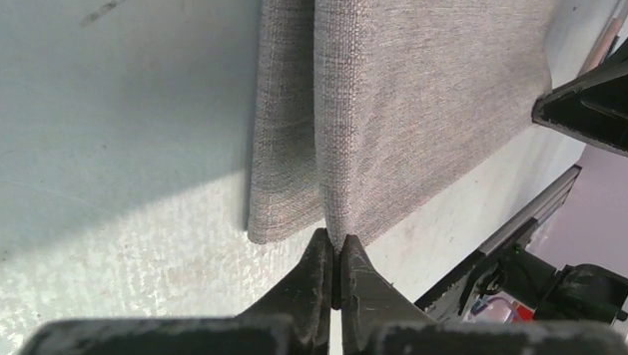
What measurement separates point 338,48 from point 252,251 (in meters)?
0.097

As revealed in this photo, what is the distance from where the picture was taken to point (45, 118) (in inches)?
4.11

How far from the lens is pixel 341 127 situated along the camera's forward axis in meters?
0.126

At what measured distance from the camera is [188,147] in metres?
0.136

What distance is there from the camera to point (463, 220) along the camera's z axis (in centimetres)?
37.6

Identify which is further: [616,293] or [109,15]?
[616,293]

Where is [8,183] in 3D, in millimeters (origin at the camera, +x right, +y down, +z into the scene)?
(-71, 2, 105)

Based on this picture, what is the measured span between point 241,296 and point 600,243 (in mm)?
790

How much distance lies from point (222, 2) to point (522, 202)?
0.500 meters

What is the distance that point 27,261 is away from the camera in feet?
0.382

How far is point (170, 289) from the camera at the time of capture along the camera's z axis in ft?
0.518

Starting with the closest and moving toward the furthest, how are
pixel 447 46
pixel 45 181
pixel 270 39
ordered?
1. pixel 45 181
2. pixel 270 39
3. pixel 447 46

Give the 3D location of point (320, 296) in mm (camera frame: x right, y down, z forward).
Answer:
(2, 25, 90)

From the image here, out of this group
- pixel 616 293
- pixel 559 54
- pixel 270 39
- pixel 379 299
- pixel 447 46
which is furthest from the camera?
pixel 616 293

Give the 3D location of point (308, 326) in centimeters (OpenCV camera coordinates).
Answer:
(-0.1, 2.5, 7.1)

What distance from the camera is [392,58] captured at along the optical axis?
153mm

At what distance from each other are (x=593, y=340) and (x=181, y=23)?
116 mm

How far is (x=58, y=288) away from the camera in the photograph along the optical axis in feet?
0.415

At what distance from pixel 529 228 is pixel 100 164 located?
0.594 meters

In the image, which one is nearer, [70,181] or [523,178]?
[70,181]

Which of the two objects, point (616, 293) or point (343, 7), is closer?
point (343, 7)

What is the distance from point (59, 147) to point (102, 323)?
8.9 centimetres

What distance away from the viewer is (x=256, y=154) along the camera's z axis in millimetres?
153
